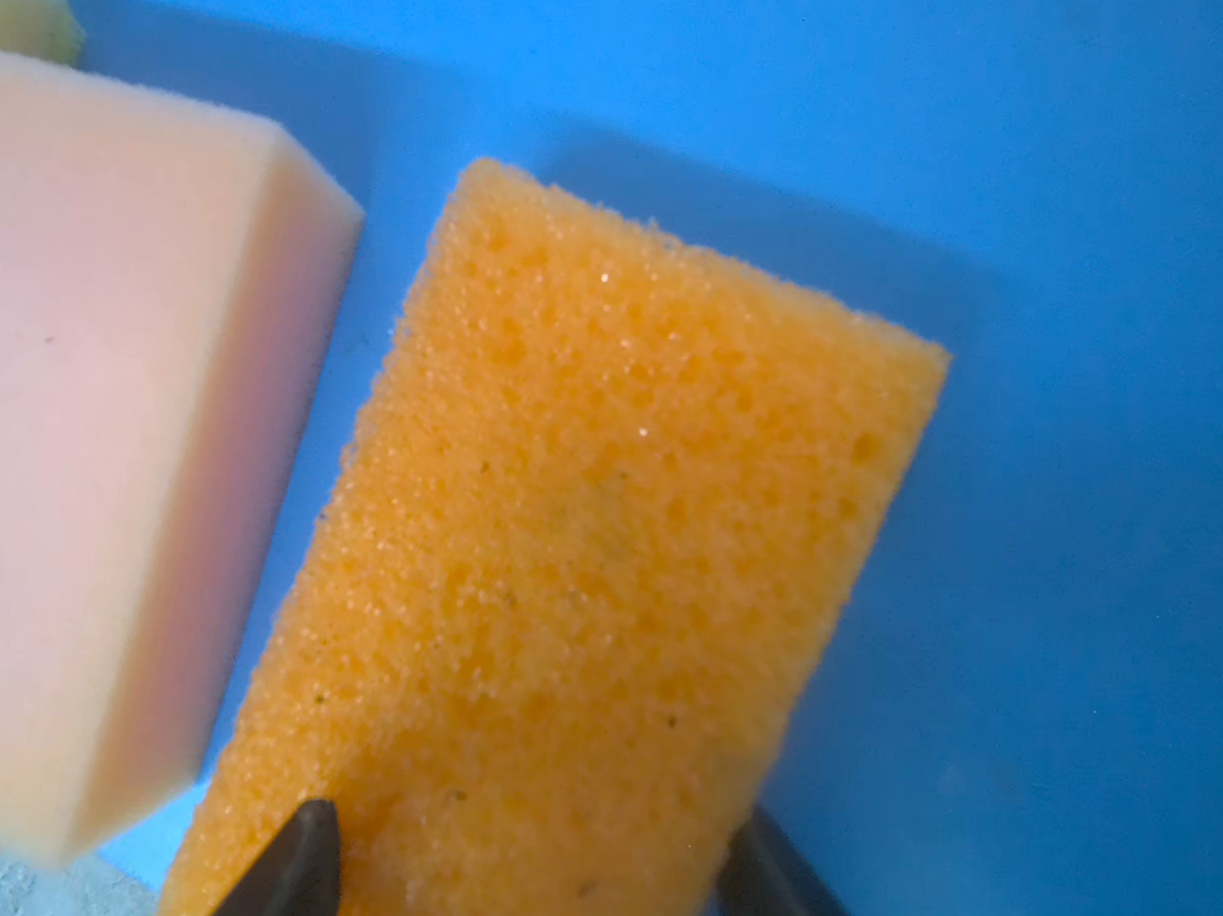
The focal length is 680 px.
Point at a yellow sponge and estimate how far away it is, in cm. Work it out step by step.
Pixel: (636, 428)
Endpoints: (305, 562), (774, 755)
Apparent size = √((774 − 305)² + (755 − 562)²) = 507 px
True size ≈ 6.4 cm
Depth = focal length × true size ÷ apparent size = 680 × 6.4 ÷ 507 = 8.6 cm
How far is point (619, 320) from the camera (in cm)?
8.6
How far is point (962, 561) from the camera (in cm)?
9.8
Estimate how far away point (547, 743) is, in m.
0.08
